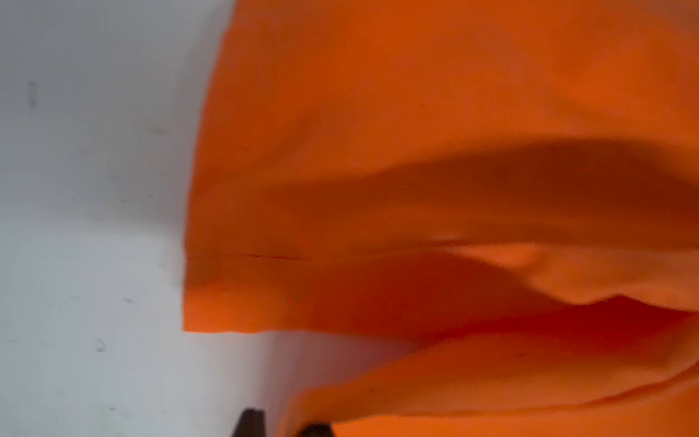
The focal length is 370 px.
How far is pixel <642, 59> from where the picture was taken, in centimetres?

16.6

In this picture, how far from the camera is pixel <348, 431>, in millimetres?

166

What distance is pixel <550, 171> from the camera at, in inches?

6.6

